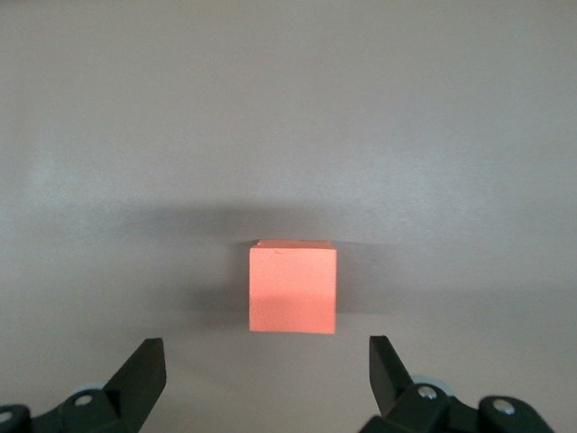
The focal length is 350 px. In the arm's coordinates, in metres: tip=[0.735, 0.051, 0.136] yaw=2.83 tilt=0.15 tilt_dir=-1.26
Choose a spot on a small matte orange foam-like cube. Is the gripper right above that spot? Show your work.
Small matte orange foam-like cube: pixel (293, 272)
Spot straight below the gripper: (284, 304)
Offset right in the image ≈ 0.007 m
Offset up in the image ≈ 0.022 m
Image right, in the arm's axes = (cos(yaw), sin(yaw)) = (cos(2.83), sin(2.83)) = (-0.952, 0.307)
Image up, in the arm's axes = (-sin(yaw), cos(yaw)) = (-0.307, -0.952)
Move = offset right × image right + offset up × image up = 0.007 × (-0.952, 0.307) + 0.022 × (-0.307, -0.952) = (-0.013, -0.019) m
Target = tip + move = (0.735, 0.051) + (-0.013, -0.019) = (0.722, 0.032) m
Length of the move = √((-0.013)² + (-0.019)²) = 0.023 m
Lined up (within 0.02 m)? 0.023 ≥ 0.02, so no
